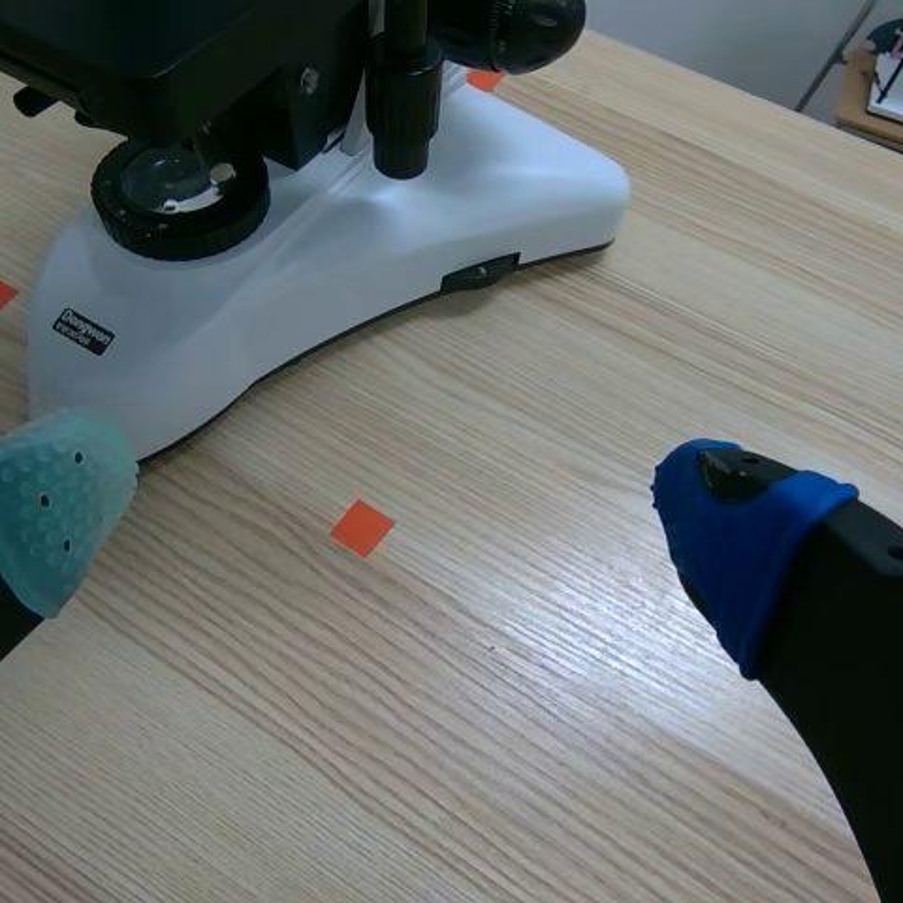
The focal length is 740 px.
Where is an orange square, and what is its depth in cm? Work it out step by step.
Position in the image: (364, 527)
Edge pixels: (348, 547), (375, 511)
Span in the image = sqrt((375 - 348)^2 + (547 - 511)^2) = 45 px
Actual span ≈ 1.8 cm
Depth = focal length * actual span / span in the image = 740 * 1.8 / 45 = 29.6 cm
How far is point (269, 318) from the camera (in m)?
0.29
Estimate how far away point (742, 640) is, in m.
0.10
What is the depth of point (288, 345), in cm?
31.1
